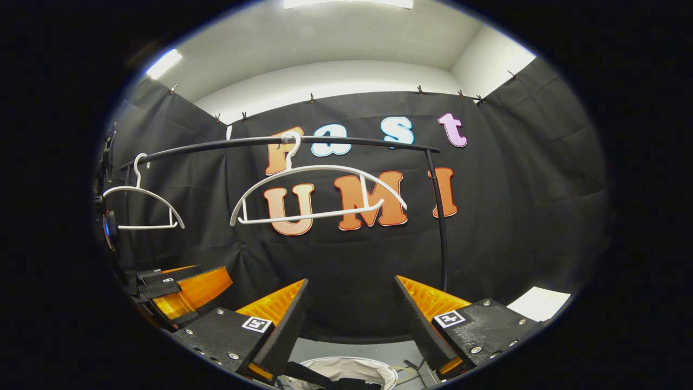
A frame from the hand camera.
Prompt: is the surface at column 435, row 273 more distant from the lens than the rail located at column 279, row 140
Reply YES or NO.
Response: YES

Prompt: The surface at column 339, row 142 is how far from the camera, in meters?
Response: 0.384 m

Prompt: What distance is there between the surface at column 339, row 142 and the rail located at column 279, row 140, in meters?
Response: 0.138 m

